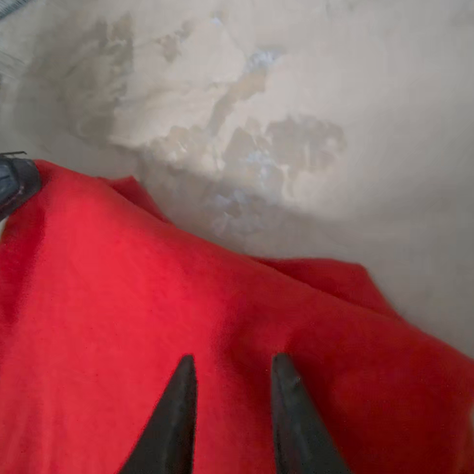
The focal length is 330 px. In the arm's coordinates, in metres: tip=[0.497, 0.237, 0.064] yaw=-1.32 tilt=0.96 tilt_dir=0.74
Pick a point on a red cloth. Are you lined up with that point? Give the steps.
Red cloth: at (100, 293)
Where the gripper would land if it went straight down: (257, 369)
Error right in the image ≈ -0.079 m
Error up in the image ≈ 0.024 m
Image right, in the arm's axes = (cos(yaw), sin(yaw)) = (cos(-1.32), sin(-1.32)) = (0.248, -0.969)
Image up, in the arm's axes = (-sin(yaw), cos(yaw)) = (0.969, 0.248)
Move = error right · image right + error up · image up = -0.079 · (0.248, -0.969) + 0.024 · (0.969, 0.248) = (0.004, 0.083) m
Goal = tip + move = (0.497, 0.237) + (0.004, 0.083) = (0.501, 0.320) m
Distance to move = √(0.004² + 0.083²) = 0.083 m
Lined up (within 0.02 m)? 0.083 ≥ 0.02, so no
